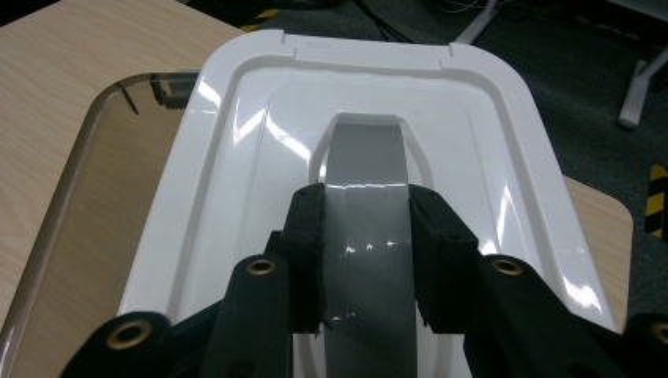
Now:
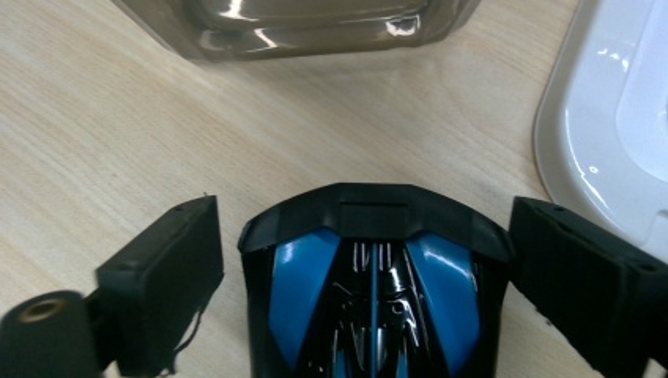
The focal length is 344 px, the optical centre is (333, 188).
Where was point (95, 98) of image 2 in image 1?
out of view
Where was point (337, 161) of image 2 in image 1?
out of view
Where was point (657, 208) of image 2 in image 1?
out of view
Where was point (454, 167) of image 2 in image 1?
out of view
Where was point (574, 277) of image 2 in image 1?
on the gripper
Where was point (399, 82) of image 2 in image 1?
out of view
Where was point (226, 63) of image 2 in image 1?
out of view
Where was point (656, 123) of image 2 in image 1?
out of view
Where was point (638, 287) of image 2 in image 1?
on the gripper
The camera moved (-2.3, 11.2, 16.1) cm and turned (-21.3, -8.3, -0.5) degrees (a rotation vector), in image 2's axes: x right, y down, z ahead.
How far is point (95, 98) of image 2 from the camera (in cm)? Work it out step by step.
Same point in image 1: out of view, so can't triangulate
Estimated depth ≈ 13.6 cm
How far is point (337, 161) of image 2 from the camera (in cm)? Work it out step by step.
Same point in image 1: out of view, so can't triangulate
Estimated depth ≈ 12.6 cm
